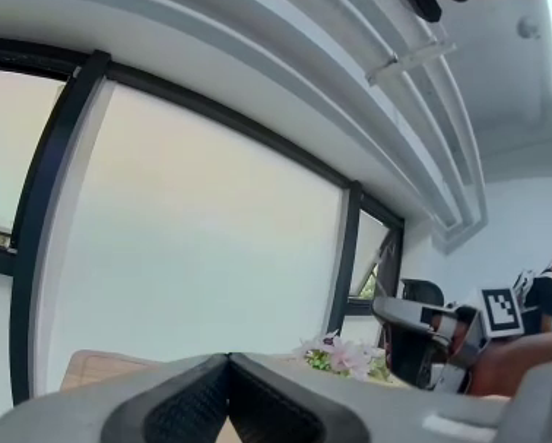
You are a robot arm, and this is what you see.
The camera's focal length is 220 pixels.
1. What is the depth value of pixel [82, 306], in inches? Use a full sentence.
In camera coordinates, pixel [82, 306] has a depth of 23.9in.
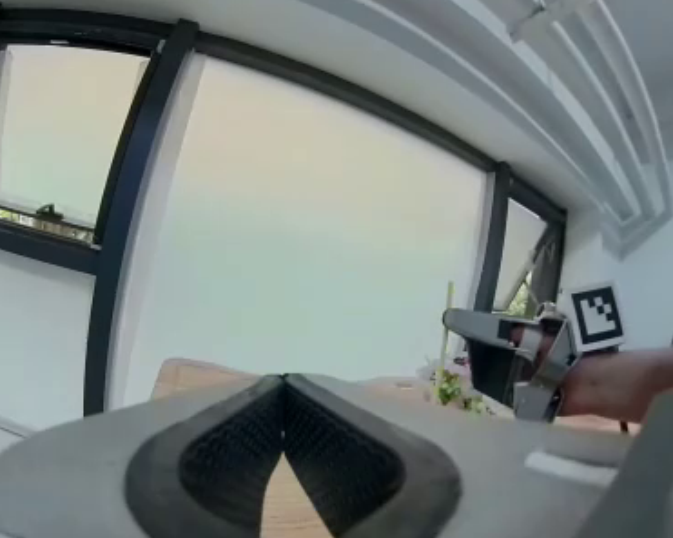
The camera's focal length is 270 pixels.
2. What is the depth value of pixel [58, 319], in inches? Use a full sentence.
In camera coordinates, pixel [58, 319] has a depth of 25.7in.
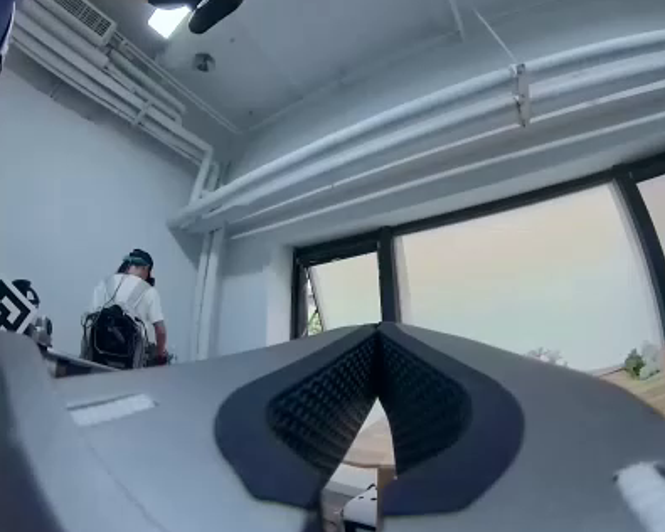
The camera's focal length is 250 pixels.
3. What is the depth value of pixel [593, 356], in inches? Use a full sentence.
In camera coordinates, pixel [593, 356] has a depth of 39.7in.
